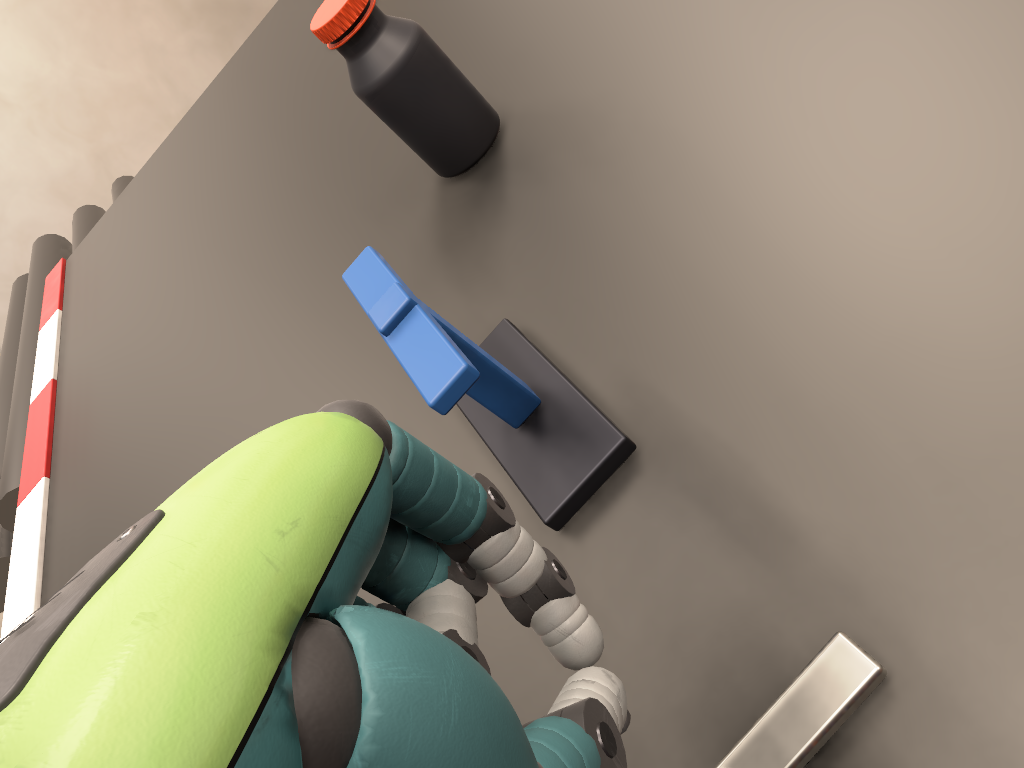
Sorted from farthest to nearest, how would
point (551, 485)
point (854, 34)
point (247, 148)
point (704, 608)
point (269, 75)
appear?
1. point (269, 75)
2. point (247, 148)
3. point (854, 34)
4. point (551, 485)
5. point (704, 608)

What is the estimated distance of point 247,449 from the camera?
0.397 feet

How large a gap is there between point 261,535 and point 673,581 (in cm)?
23.0

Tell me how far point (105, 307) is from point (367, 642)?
1.082 m

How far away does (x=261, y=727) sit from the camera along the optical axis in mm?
80

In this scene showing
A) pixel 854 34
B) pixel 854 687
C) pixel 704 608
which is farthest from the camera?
pixel 854 34

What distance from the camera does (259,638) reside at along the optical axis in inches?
3.39

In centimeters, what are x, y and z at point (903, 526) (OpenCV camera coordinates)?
(13.4, 4.9, 25.5)

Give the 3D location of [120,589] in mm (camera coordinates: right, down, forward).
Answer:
(-46, 24, 88)

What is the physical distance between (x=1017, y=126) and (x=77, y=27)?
5.735m

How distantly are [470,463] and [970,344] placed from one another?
9.47 inches

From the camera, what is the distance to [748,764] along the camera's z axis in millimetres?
242

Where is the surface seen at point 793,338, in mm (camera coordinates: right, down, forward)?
(120, -19, 318)

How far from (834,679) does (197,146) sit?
116.5cm

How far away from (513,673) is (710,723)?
0.093 metres

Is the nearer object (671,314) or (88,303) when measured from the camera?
(671,314)

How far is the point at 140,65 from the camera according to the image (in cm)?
496.3

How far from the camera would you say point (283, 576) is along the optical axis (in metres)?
0.095

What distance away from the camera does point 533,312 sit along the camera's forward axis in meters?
0.437

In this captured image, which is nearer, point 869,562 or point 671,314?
point 869,562

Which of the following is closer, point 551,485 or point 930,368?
point 930,368

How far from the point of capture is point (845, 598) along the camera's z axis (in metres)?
0.256

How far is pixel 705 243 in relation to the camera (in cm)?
37.7
